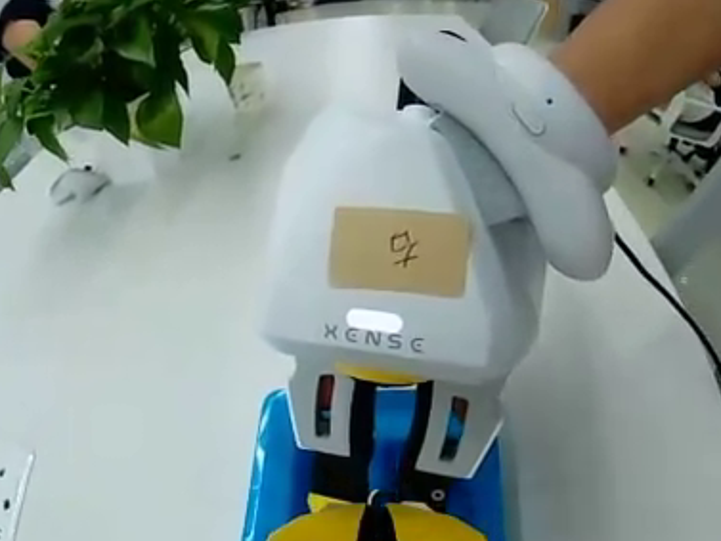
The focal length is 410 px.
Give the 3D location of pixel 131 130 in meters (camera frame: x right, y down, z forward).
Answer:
(-0.266, -0.171, 0.399)

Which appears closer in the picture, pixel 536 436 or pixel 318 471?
pixel 318 471

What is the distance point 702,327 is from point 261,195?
19.44 inches

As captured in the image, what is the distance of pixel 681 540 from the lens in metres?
0.152

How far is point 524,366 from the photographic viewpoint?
0.867ft

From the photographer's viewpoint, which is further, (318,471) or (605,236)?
(318,471)

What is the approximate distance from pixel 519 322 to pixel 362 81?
28.88 inches

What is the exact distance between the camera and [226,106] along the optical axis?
0.689 meters

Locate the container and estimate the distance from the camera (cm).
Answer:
[268,475], 18.0 cm

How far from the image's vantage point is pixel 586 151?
0.214ft

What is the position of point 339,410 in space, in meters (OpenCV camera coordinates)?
(-0.009, 0.055, 0.152)

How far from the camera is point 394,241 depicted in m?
0.075

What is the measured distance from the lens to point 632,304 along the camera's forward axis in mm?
293

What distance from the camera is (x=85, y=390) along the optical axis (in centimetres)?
27.6

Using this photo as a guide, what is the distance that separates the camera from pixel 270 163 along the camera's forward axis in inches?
19.59

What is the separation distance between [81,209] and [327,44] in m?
0.791

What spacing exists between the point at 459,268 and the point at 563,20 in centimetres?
524.9

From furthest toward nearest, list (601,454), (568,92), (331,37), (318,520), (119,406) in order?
(331,37) → (119,406) → (601,454) → (318,520) → (568,92)
